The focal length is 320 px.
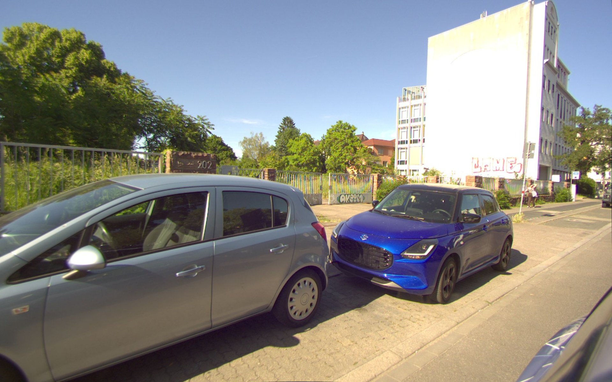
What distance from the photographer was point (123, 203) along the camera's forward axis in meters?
2.18

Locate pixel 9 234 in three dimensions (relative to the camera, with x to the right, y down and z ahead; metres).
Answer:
(-1.89, 0.29, 2.04)

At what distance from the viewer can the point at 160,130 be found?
1405cm

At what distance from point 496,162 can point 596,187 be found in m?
21.1

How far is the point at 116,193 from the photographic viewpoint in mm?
2316

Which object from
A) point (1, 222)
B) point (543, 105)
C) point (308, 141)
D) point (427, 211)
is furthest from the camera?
point (308, 141)

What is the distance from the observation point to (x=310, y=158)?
7234 centimetres

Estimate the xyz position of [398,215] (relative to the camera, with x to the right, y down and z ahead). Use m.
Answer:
(1.44, 0.41, 4.73)

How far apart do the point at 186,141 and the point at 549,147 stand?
43.4 m

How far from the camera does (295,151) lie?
2907 inches

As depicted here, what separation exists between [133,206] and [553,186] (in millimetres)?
34381

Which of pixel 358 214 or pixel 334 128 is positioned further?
pixel 334 128

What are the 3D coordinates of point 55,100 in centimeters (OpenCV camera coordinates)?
(-1198, -409, 1542)

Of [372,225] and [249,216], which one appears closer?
[249,216]

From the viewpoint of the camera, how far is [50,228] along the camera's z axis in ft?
6.70

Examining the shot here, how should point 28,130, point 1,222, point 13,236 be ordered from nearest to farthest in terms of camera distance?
point 13,236
point 1,222
point 28,130

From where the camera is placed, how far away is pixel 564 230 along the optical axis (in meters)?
10.7

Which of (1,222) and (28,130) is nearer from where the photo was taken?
(1,222)

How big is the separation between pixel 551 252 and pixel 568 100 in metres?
58.2

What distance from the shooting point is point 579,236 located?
969 cm

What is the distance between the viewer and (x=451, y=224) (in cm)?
433

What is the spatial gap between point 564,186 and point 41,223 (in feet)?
131

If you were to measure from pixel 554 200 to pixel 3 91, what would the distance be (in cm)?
3848
